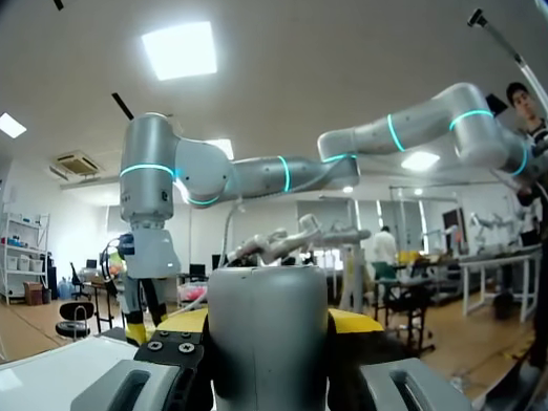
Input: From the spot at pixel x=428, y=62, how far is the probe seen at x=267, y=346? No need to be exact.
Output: Around 2.5 metres.
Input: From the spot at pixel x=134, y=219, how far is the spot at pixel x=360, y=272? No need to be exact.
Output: Around 2.0 metres.
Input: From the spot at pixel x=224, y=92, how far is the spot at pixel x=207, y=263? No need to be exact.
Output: Around 3.4 metres.
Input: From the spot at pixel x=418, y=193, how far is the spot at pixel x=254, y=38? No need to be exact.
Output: Around 4.5 metres.
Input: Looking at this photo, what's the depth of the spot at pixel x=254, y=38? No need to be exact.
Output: Around 1.4 metres.
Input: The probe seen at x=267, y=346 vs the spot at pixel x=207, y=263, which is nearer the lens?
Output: The probe seen at x=267, y=346.
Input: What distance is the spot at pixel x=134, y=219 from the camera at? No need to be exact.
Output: Around 0.3 metres.
